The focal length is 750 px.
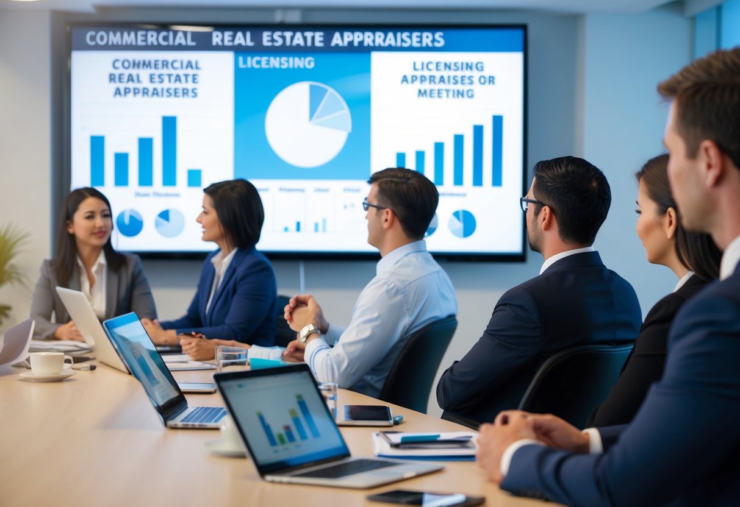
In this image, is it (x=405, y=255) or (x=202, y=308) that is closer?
(x=405, y=255)

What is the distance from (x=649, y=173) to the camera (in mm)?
1970

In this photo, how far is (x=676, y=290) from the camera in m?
1.65

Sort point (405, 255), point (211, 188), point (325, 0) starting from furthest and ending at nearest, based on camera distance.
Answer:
point (325, 0) → point (211, 188) → point (405, 255)

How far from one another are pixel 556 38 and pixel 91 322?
357cm

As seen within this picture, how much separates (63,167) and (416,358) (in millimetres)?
3403

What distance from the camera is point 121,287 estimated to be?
393 cm

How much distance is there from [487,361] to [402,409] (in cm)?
30

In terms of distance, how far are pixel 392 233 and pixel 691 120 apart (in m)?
1.80

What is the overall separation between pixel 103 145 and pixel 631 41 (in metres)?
3.45

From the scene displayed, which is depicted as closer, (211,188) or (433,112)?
(211,188)

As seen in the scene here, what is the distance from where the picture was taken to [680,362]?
100 cm

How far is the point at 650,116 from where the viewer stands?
4879 millimetres

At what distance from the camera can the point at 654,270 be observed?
4926mm

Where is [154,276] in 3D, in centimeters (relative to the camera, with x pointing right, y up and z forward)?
(-142, -15, 497)

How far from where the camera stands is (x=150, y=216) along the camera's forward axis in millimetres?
4809

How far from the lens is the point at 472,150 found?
4.79m

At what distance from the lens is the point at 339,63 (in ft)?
15.8

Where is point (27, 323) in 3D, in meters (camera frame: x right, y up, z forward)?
(-1.20, -0.25, 2.65)

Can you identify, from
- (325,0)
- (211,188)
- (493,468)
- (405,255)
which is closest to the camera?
(493,468)

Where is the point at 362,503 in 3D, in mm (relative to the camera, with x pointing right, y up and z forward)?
(-13, -401, 1212)

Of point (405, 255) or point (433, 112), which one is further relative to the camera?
point (433, 112)

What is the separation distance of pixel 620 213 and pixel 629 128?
553 mm
